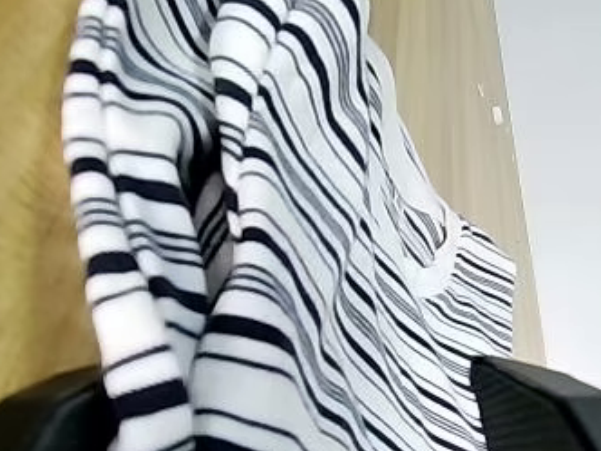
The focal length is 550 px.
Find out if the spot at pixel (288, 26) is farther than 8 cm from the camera Yes.
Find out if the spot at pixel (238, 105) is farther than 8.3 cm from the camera Yes.
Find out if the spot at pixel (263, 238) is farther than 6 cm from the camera Yes.
